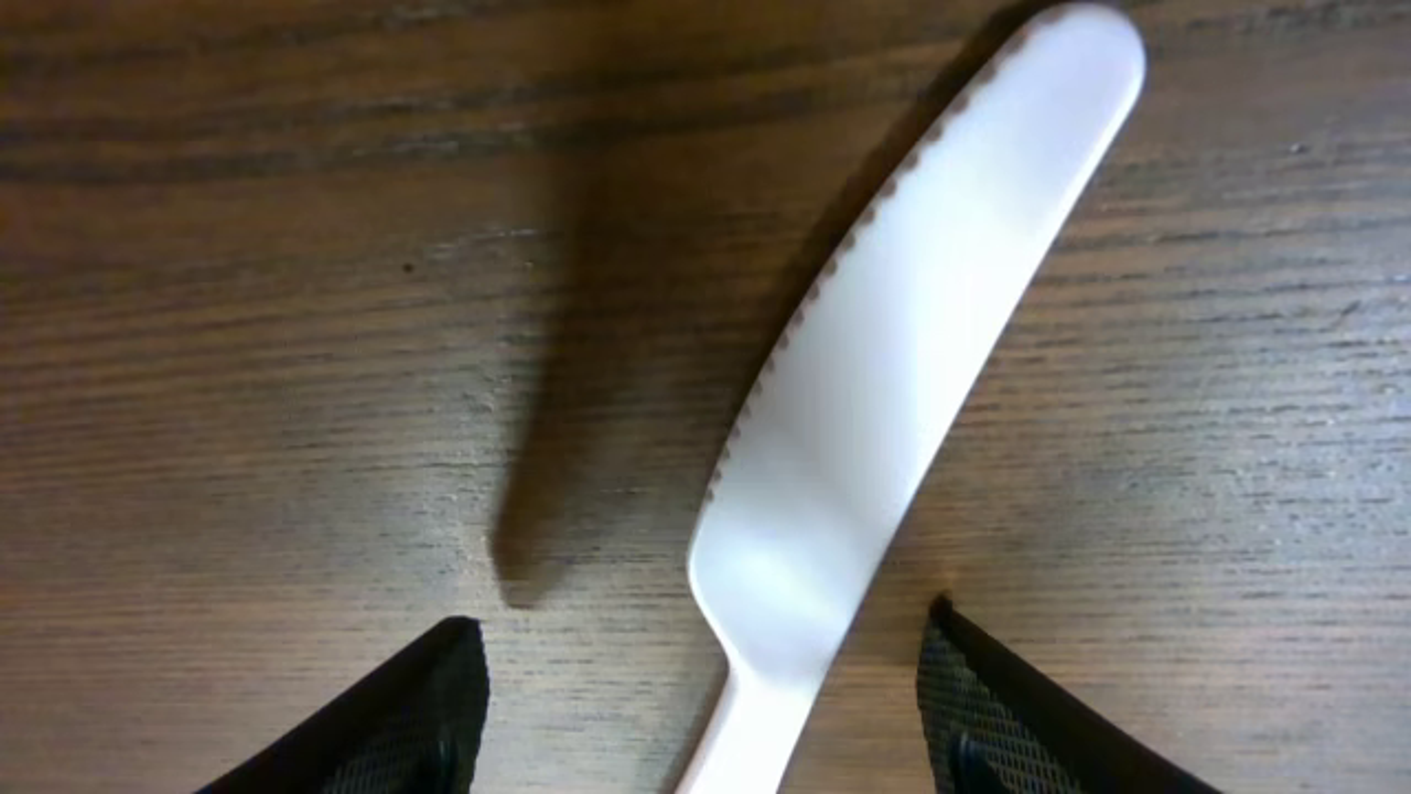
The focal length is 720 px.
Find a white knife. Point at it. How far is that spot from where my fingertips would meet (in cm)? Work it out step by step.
Where the fingertips would meet: pixel (699, 652), depth ≈ 9.5 cm
White knife: pixel (898, 320), depth ≈ 7.3 cm
Ahead = object depth - fingertip depth = 7.3 - 9.5 = -2.2 cm
Right of the fingertips ≈ 2.0 cm
Down from the fingertips ≈ -4.2 cm
Straight-line distance = √(ahead² + right² + down²) = √((-2.2)² + 2.0² + (-4.2)²) = 5.1 cm
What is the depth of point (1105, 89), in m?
0.061
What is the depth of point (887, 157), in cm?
6.6
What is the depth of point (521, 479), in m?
0.090
